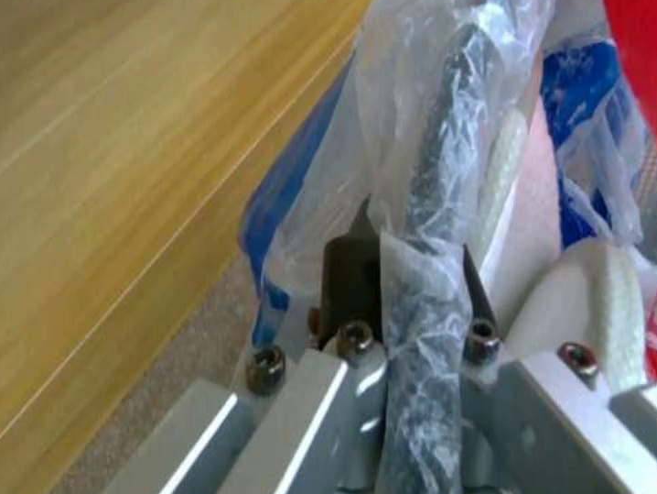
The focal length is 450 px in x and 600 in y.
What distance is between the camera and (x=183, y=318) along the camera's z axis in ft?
1.25

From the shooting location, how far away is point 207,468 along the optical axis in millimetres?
77

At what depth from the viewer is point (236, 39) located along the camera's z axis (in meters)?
0.39

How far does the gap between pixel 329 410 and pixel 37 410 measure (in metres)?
0.27

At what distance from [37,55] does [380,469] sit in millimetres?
389

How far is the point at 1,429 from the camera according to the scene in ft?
0.86

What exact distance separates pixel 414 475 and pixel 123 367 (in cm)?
29.8

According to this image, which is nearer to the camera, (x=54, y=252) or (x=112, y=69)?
(x=54, y=252)

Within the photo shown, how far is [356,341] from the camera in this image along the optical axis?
0.334 ft

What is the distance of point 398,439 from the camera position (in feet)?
0.32

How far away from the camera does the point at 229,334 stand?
38.4 centimetres

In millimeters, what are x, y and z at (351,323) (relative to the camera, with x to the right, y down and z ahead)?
(5, 13, 104)

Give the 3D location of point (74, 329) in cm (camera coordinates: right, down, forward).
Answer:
(-15.9, 3.9, 28.4)

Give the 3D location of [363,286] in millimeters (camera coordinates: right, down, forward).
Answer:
(9, 8, 117)

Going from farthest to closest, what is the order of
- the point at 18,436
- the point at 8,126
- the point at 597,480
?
the point at 8,126 → the point at 18,436 → the point at 597,480

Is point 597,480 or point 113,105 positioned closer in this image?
point 597,480

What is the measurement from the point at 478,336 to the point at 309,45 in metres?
0.33

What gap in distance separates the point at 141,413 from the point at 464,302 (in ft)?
1.05

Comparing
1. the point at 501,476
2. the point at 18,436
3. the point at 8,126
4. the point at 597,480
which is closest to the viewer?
the point at 597,480

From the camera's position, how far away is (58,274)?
29.5cm

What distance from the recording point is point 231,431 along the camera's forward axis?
8.2cm

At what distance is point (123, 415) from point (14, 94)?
0.20 meters

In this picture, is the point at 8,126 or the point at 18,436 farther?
the point at 8,126
